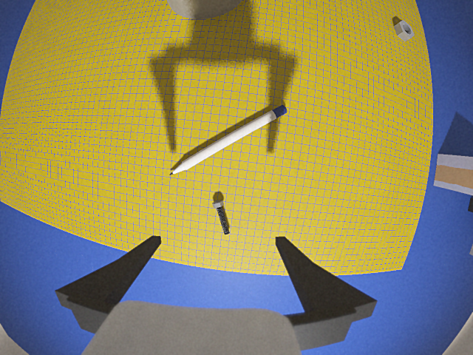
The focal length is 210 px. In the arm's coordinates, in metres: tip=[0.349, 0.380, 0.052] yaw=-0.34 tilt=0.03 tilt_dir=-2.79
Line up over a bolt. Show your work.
Bolt: at (221, 215)
Spot straight below the gripper: (222, 216)
Gap right in the picture ≈ 0.000 m
Gap up in the picture ≈ 0.001 m
Picture right, in the arm's axes = (cos(yaw), sin(yaw)) = (cos(-0.34), sin(-0.34)) = (0.943, -0.333)
Picture up, in the arm's axes = (-sin(yaw), cos(yaw)) = (0.333, 0.943)
Move = gap right · picture right + gap up · picture up = 0.000 · (0.943, -0.333) + 0.001 · (0.333, 0.943) = (0.000, 0.001) m
Target = tip + move = (0.349, 0.380) + (0.000, 0.001) = (0.349, 0.381) m
Length of the move = √(0.000² + 0.001²) = 0.001 m
Lined up before moving (within 0.02 m)? 0.001 < 0.02, so yes
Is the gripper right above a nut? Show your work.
Nut: at (402, 32)
Spot straight below the gripper: (222, 216)
Gap right in the picture ≈ 0.231 m
Gap up in the picture ≈ 0.227 m
Picture right, in the arm's axes = (cos(yaw), sin(yaw)) = (cos(-0.34), sin(-0.34)) = (0.943, -0.333)
Picture up, in the arm's axes = (-sin(yaw), cos(yaw)) = (0.333, 0.943)
Move = gap right · picture right + gap up · picture up = 0.231 · (0.943, -0.333) + 0.227 · (0.333, 0.943) = (0.293, 0.137) m
Target = tip + move = (0.349, 0.380) + (0.293, 0.137) = (0.642, 0.517) m
Length of the move = √(0.293² + 0.137²) = 0.323 m
Lined up (within 0.02 m)? 0.323 ≥ 0.02, so no
